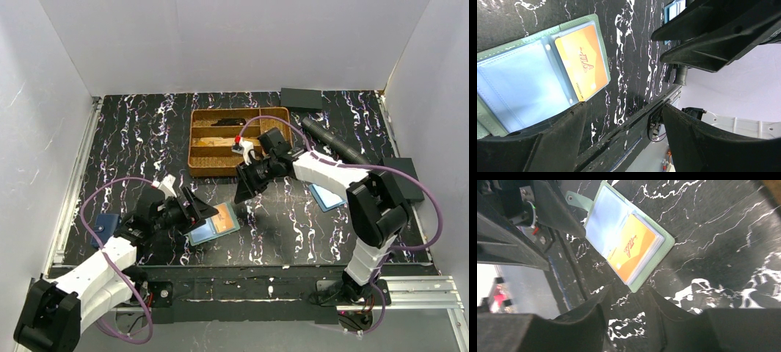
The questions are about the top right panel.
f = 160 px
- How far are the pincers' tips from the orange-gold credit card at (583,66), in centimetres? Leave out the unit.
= 7.8
